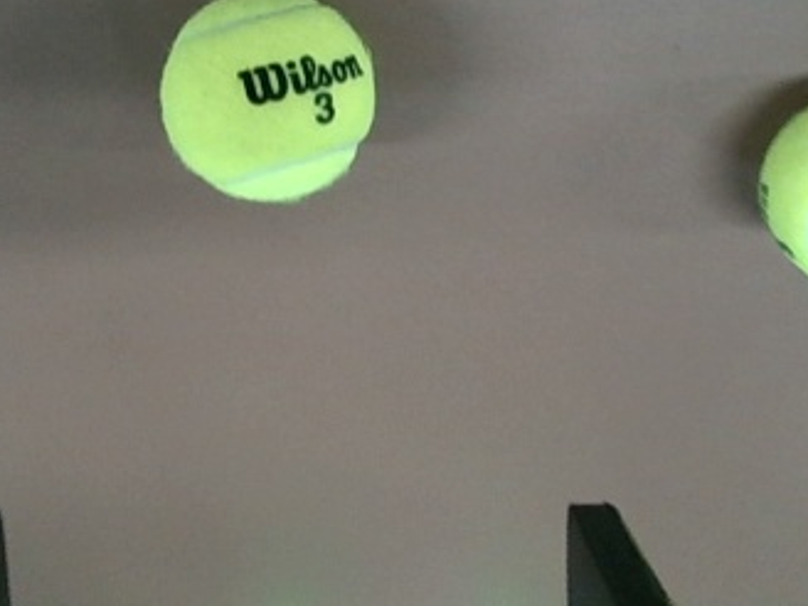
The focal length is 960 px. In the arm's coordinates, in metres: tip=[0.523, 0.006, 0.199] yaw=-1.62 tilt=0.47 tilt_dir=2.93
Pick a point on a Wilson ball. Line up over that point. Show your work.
Wilson ball: pixel (267, 92)
Spot straight below the gripper: (346, 107)
Offset right in the picture ≈ -0.023 m
Offset up in the picture ≈ 0.010 m
Picture right, in the arm's axes = (cos(yaw), sin(yaw)) = (cos(-1.62), sin(-1.62)) = (-0.049, -0.999)
Picture up, in the arm's axes = (-sin(yaw), cos(yaw)) = (0.999, -0.049)
Move = offset right · picture right + offset up · picture up = -0.023 · (-0.049, -0.999) + 0.010 · (0.999, -0.049) = (0.011, 0.022) m
Goal = tip + move = (0.523, 0.006) + (0.011, 0.022) = (0.534, 0.028) m
Distance to move = √(0.011² + 0.022²) = 0.025 m
Lined up to begin with (within 0.02 m)? 0.025 ≥ 0.02, so no
